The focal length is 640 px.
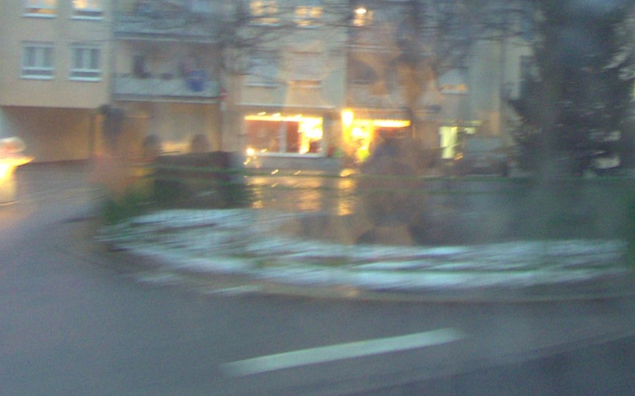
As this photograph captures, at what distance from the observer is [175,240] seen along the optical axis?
305 inches

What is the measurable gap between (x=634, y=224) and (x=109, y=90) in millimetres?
27437

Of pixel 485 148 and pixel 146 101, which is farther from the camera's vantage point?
pixel 146 101

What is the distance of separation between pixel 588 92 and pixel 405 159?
10207 millimetres

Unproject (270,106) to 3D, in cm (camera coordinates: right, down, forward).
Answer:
(-211, -412, 2973)

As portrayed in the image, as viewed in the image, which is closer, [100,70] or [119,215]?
[119,215]

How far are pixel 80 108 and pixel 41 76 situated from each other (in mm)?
6013

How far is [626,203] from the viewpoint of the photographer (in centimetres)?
643

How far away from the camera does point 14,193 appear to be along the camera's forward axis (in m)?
13.0

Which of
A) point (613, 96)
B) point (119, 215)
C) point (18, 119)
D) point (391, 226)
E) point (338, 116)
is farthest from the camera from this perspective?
point (18, 119)

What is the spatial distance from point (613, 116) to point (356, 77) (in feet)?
57.4

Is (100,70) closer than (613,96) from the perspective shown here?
No

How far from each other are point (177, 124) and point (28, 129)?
7.10 metres

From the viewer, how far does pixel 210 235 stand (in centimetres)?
789

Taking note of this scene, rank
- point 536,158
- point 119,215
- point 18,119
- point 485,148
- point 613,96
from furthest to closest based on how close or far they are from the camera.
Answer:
point 18,119
point 485,148
point 613,96
point 536,158
point 119,215

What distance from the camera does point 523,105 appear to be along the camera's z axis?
59.7 ft

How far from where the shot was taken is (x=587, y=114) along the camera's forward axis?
16.8 metres

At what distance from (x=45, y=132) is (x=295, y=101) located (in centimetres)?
1314

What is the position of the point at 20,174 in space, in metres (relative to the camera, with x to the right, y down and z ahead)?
(-5.62, -0.49, 13.03)

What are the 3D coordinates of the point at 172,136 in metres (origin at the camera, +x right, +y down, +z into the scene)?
(-7.00, -2.94, 32.06)

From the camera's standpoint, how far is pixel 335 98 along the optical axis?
98.0 feet

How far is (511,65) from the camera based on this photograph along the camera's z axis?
3100cm

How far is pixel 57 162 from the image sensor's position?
31.9m
